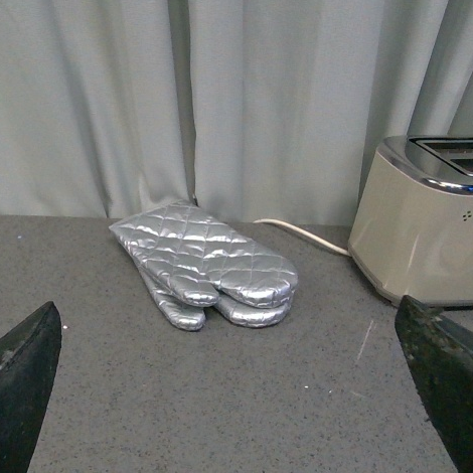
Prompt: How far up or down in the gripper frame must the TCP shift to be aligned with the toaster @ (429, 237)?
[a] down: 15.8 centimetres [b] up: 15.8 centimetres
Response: [a]

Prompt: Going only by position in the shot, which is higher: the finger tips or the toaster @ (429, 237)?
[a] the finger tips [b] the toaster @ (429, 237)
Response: [b]

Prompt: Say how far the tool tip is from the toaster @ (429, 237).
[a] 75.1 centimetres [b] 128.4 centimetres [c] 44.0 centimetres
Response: [c]

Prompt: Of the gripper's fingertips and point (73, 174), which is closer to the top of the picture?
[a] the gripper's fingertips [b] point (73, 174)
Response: [b]

